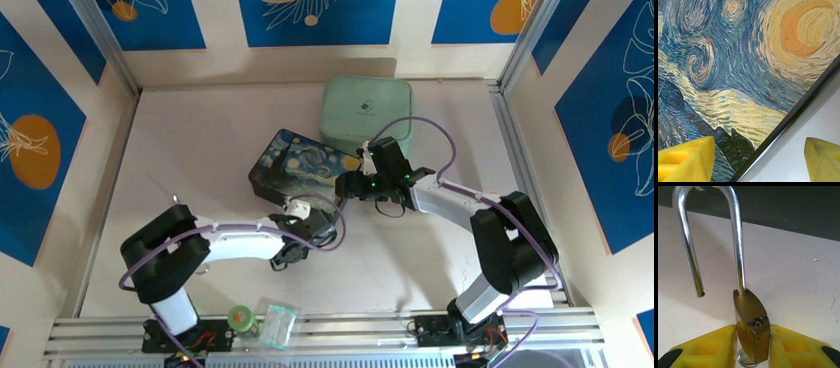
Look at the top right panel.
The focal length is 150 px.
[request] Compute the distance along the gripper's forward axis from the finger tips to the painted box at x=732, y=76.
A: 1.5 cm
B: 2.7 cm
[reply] A
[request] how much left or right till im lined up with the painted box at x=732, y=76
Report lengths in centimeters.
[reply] 1.7 cm left
